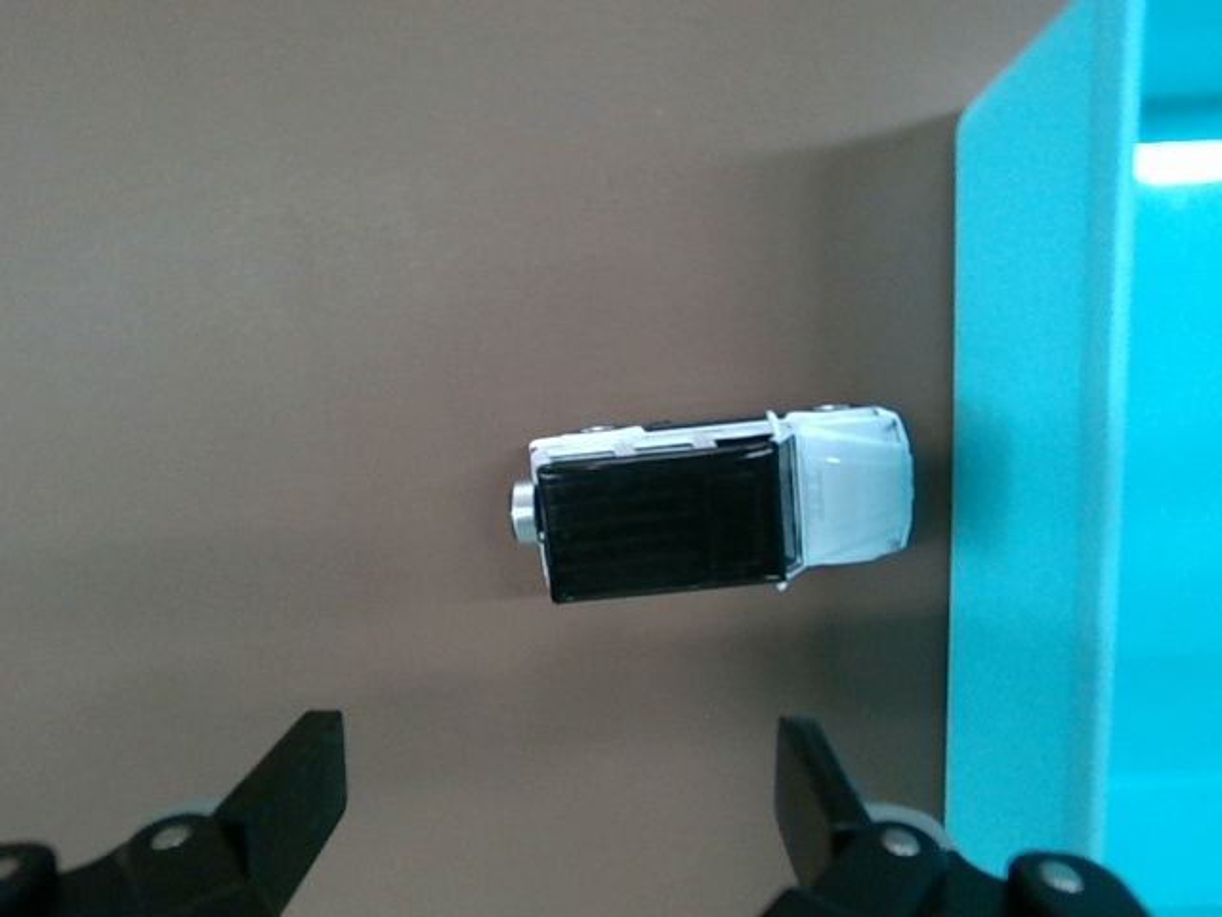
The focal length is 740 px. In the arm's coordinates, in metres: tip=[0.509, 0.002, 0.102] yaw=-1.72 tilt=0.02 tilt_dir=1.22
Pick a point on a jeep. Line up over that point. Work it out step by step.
Jeep: pixel (718, 503)
Going straight down, the gripper lands at: (589, 592)
Error right in the image: about 0.041 m
Error up in the image: about 0.041 m
Image right, in the arm's axes = (cos(yaw), sin(yaw)) = (cos(-1.72), sin(-1.72)) = (-0.149, -0.989)
Image up, in the arm's axes = (-sin(yaw), cos(yaw)) = (0.989, -0.149)
Move = error right * image right + error up * image up = 0.041 * (-0.149, -0.989) + 0.041 * (0.989, -0.149) = (0.034, -0.047) m
Target = tip + move = (0.509, 0.002) + (0.034, -0.047) = (0.543, -0.045) m
Distance to move = sqrt(0.034^2 + (-0.047)^2) = 0.058 m
Lined up before moving (within 0.02 m)? 0.058 >= 0.02, so no
